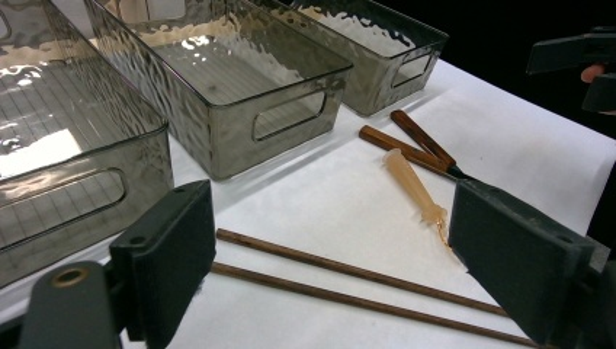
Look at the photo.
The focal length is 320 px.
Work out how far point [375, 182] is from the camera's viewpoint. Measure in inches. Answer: 11.9 in.
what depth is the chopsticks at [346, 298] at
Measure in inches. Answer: 8.3 in.
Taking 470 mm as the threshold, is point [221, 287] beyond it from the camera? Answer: No.
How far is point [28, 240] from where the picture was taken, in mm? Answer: 171 mm.
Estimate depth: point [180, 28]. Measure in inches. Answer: 16.8 in.
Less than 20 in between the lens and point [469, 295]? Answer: Yes.
